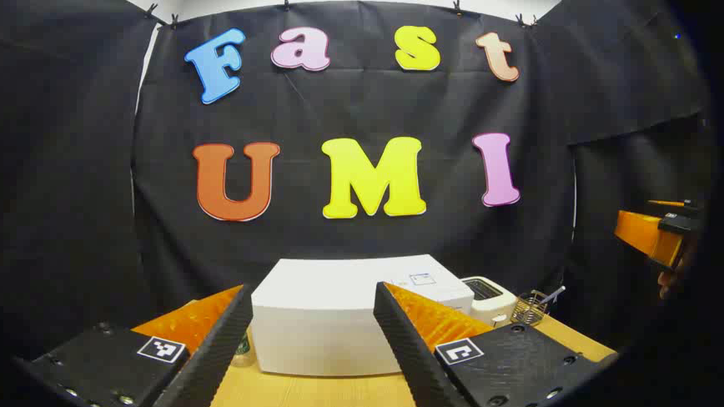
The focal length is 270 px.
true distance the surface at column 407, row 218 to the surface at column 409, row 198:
7.3 centimetres
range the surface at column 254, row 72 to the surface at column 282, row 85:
12.4 centimetres
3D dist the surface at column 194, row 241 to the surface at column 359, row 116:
72.7 centimetres
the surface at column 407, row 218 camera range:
85.2 centimetres
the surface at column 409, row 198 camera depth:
85.1 centimetres
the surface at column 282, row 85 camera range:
77.8 centimetres
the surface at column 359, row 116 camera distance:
82.2 centimetres
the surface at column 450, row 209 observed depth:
85.2 centimetres
